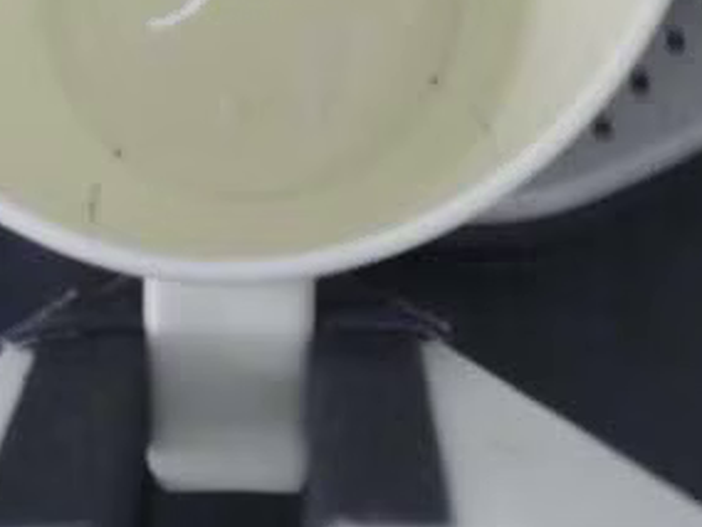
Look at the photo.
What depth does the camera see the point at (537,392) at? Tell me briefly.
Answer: It's roughly 10.5 inches from the lens.
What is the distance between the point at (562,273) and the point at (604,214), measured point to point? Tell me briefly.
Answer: It comes to 1.1 inches.
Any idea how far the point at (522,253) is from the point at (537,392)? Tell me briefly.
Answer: About 0.9 inches.
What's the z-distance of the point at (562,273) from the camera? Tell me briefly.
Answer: About 10.6 inches.
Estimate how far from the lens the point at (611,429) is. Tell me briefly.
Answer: Somewhere near 10.5 inches.
